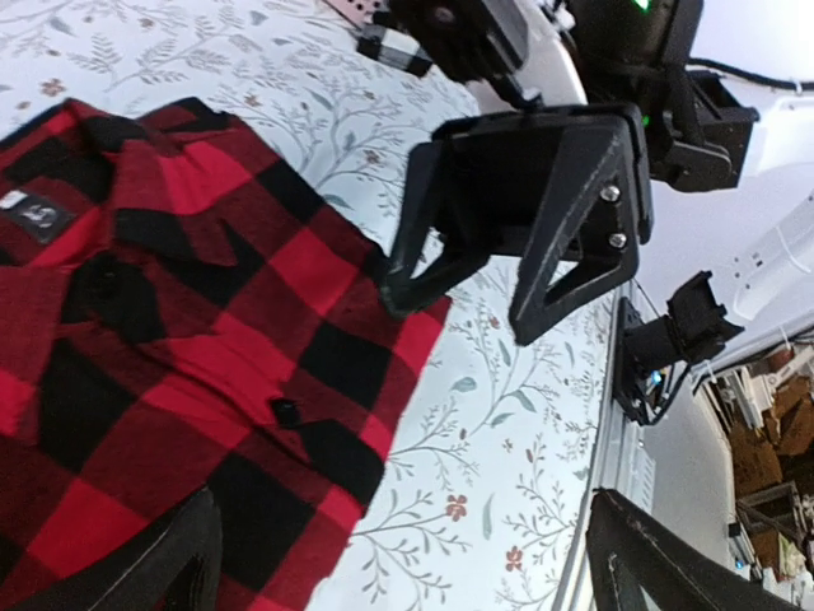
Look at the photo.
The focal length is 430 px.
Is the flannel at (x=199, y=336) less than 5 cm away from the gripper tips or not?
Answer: No
